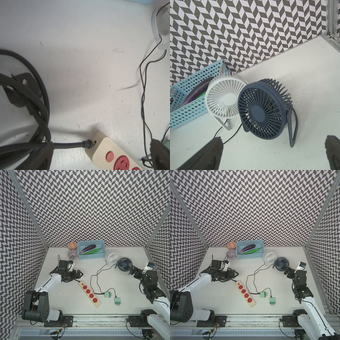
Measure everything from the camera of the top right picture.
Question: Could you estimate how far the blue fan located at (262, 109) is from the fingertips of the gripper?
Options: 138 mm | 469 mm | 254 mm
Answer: 138 mm

